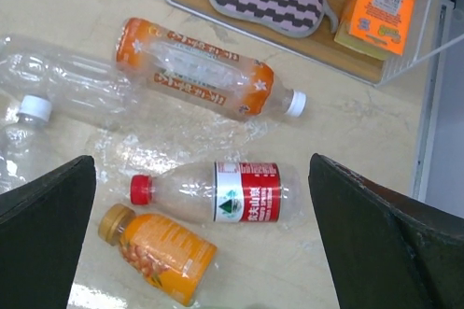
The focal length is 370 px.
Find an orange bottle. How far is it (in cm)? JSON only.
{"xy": [172, 257], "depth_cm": 34.0}
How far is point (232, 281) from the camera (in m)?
0.408
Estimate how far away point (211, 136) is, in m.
0.442
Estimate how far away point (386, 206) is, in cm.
8.9
